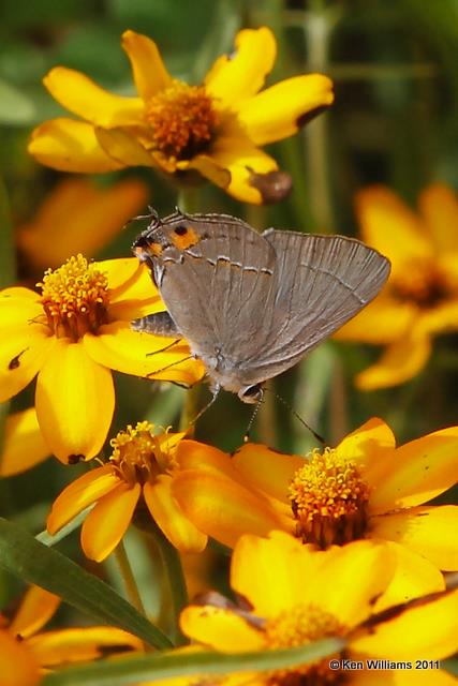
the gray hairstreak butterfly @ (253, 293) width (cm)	2.0
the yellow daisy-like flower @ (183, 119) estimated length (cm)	3.1
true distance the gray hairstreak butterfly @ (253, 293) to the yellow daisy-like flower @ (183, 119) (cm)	2.7
